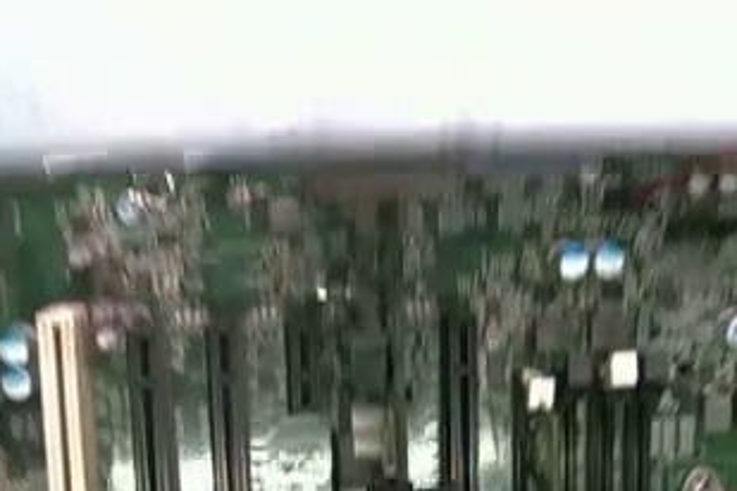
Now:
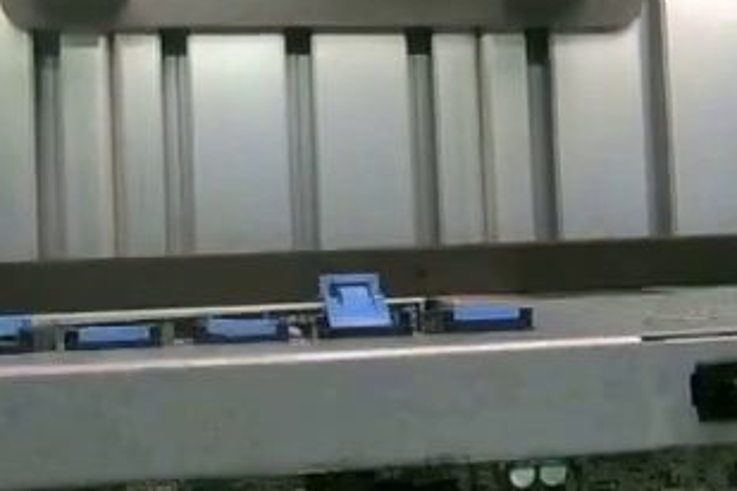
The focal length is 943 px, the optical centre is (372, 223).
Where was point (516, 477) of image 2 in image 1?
[567, 267]
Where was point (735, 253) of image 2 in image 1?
out of view
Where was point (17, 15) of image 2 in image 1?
out of view
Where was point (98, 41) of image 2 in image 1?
out of view
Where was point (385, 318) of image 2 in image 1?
out of view
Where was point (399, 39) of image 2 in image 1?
out of view
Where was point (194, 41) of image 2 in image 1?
out of view
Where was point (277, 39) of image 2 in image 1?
out of view
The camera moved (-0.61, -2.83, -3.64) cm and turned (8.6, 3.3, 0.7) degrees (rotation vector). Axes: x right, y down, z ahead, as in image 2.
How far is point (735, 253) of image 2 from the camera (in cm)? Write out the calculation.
Same point in image 1: out of view, so can't triangulate
Estimated depth ≈ 29.9 cm
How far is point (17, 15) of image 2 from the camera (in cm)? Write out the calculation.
Same point in image 1: out of view, so can't triangulate
Estimated depth ≈ 29.0 cm
